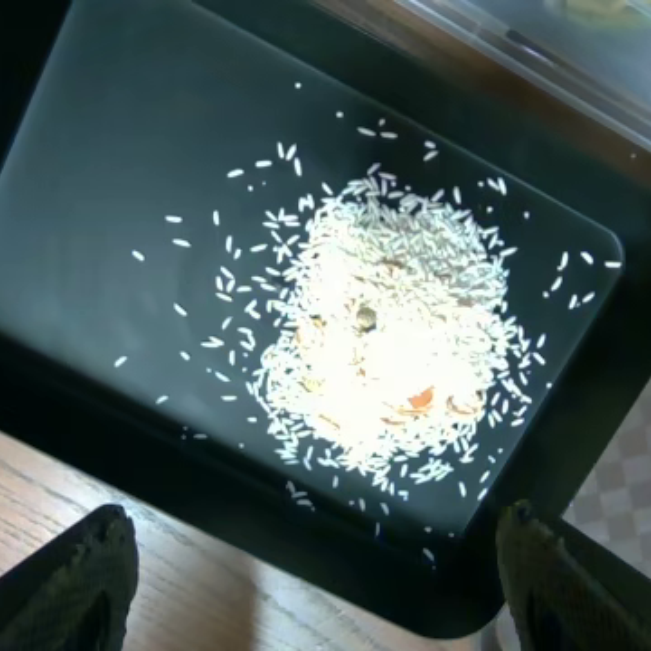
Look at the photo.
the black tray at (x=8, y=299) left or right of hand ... Left
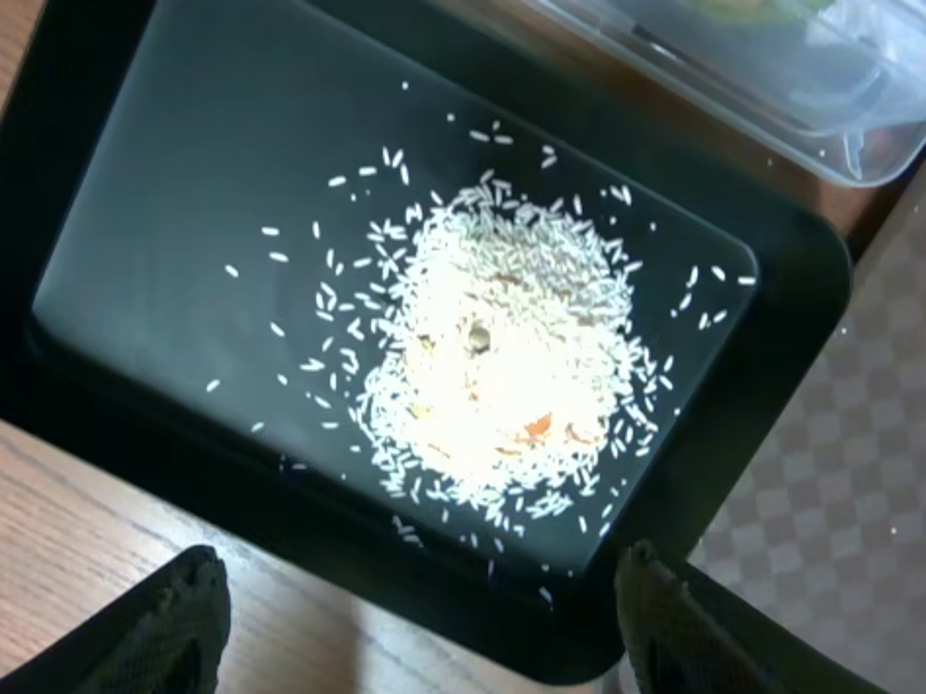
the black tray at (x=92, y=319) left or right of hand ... Left
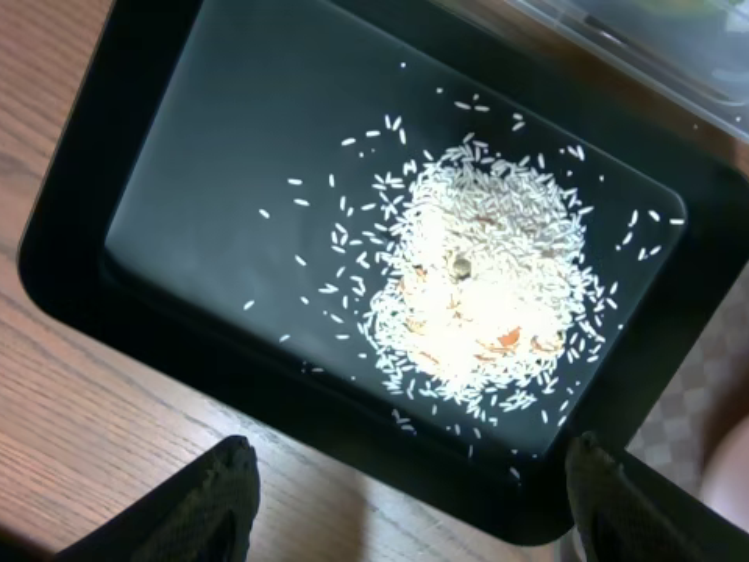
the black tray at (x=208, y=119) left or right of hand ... Left
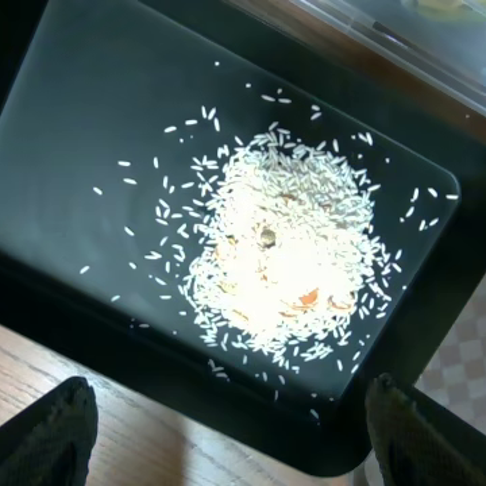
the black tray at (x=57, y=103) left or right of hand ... Left
